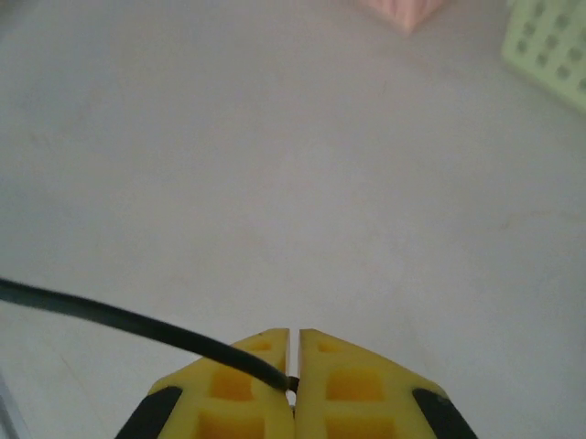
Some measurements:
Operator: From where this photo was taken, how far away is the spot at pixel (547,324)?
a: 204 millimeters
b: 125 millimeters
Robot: a: 204 millimeters
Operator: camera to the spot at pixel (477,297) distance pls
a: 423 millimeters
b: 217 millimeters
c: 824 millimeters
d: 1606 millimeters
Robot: b: 217 millimeters
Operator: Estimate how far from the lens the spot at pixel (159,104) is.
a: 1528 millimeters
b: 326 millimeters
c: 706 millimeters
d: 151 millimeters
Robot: b: 326 millimeters
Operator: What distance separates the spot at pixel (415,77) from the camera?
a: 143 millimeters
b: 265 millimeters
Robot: b: 265 millimeters
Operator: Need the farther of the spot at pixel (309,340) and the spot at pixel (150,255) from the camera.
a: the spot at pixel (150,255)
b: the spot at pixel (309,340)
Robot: a: the spot at pixel (150,255)
